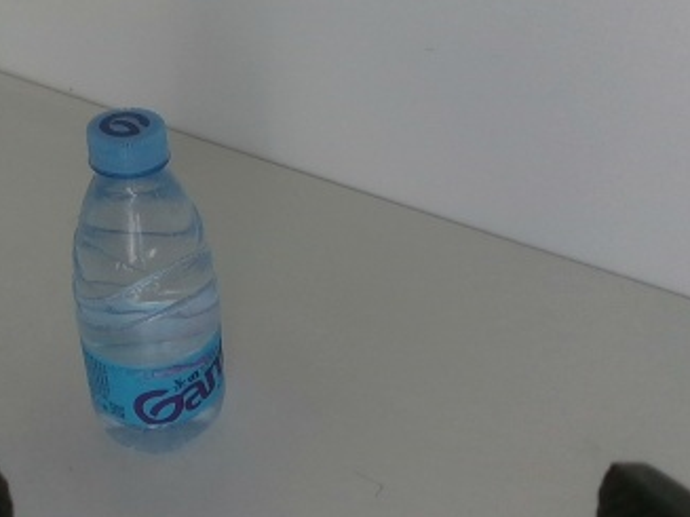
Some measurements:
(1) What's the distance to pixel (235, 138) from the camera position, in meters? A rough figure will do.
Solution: 0.65 meters.
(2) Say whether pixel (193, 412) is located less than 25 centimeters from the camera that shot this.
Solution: No
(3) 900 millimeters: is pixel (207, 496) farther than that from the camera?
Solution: No
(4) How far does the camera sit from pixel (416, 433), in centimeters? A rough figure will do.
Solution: I'd estimate 47 centimeters.
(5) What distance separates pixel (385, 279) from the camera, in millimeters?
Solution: 567 millimeters from the camera.
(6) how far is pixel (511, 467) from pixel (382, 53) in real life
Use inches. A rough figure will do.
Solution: Straight line: 10 inches.
